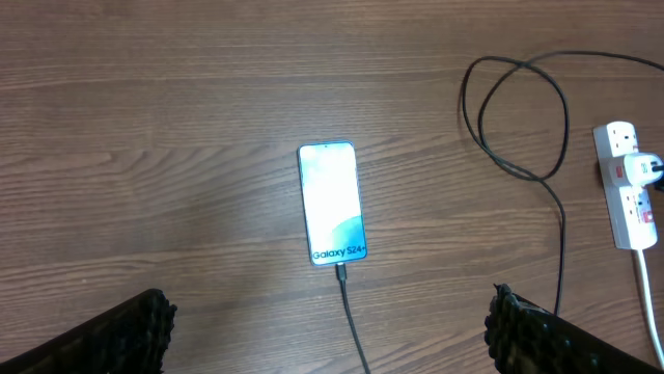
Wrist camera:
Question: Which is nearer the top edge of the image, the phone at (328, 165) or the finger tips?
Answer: the phone at (328, 165)

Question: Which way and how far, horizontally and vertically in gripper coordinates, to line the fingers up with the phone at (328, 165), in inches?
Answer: left 0.2, down 3.9

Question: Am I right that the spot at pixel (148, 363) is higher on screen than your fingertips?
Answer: no

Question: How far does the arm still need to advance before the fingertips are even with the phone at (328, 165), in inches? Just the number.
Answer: 13.5

